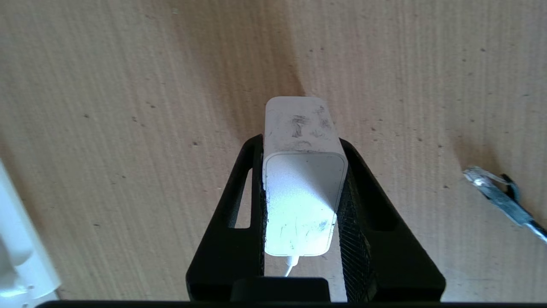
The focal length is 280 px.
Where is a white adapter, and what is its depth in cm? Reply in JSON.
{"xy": [304, 166], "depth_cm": 9.3}
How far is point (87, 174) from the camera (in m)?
0.148
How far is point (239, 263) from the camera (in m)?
0.070
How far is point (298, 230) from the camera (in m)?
0.106
